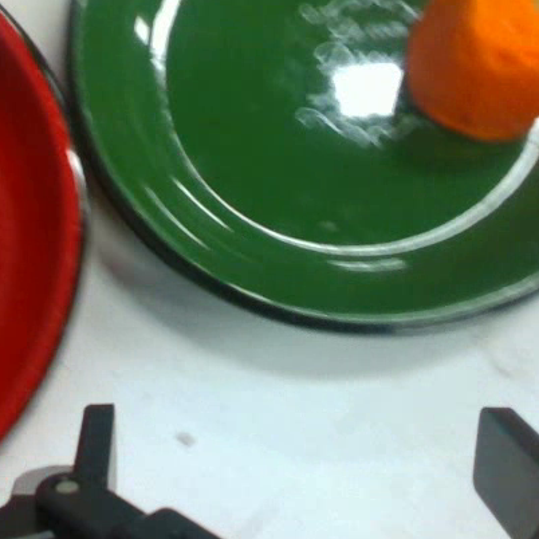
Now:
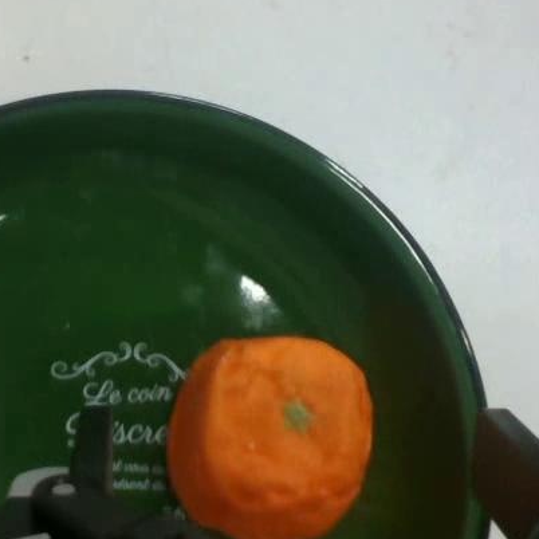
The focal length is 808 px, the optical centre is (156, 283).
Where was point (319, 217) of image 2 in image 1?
out of view
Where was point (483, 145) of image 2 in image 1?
out of view
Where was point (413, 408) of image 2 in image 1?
out of view
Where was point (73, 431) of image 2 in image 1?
[320, 57]
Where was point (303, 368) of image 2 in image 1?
out of view
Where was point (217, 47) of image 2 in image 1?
out of view
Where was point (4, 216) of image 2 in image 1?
out of view
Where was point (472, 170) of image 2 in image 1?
out of view
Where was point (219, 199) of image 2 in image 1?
out of view
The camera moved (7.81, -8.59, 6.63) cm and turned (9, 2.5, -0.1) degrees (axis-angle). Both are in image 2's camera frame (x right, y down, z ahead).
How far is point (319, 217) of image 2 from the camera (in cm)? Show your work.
In image 1: out of view, so can't triangulate
Estimated depth: about 27.7 cm
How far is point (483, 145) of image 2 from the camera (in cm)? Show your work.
In image 1: out of view, so can't triangulate
Estimated depth: about 30.9 cm
